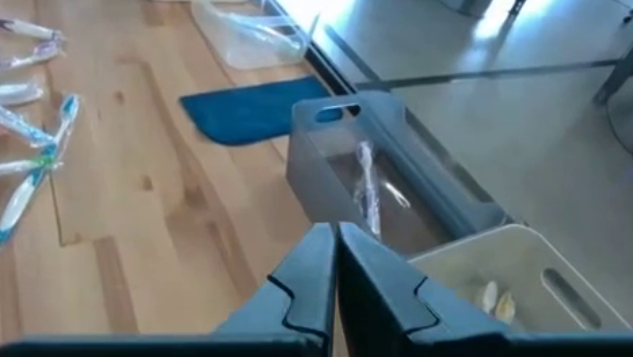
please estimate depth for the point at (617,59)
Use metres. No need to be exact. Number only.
3.32
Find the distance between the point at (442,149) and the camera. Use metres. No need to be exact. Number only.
2.04
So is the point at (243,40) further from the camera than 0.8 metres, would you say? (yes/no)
No
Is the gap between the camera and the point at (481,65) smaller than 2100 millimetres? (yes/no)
No
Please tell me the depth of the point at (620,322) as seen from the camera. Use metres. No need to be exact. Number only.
0.34
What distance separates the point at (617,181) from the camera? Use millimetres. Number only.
2205
